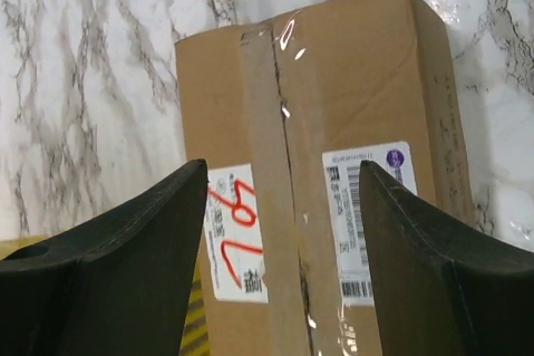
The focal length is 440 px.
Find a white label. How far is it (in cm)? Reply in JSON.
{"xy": [232, 227], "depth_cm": 24.8}
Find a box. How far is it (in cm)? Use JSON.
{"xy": [313, 90], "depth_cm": 22.1}
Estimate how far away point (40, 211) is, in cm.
50.3
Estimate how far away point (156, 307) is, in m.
0.097
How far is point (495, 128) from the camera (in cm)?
26.9
